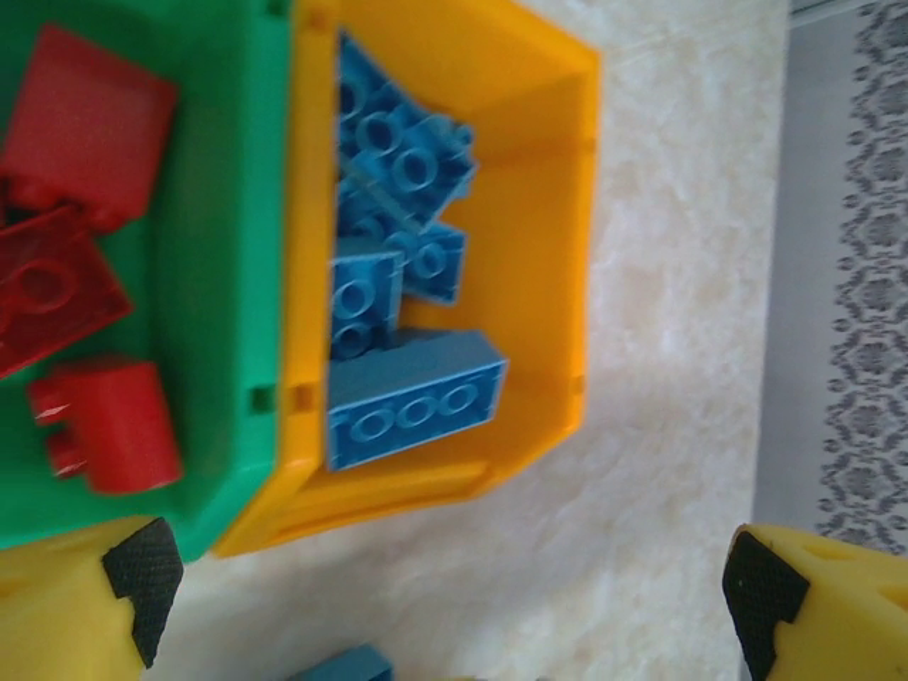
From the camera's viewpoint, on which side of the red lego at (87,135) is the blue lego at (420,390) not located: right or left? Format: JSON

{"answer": "left"}

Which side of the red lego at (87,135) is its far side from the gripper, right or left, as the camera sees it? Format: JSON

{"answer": "left"}

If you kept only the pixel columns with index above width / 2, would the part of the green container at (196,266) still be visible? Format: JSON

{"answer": "no"}

